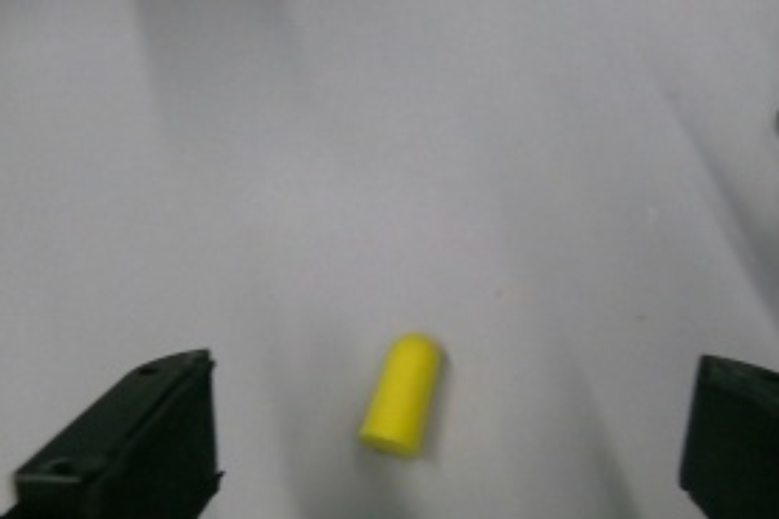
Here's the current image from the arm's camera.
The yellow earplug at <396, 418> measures 0.4 inches across.
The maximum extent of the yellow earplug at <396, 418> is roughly 1.0 inches.
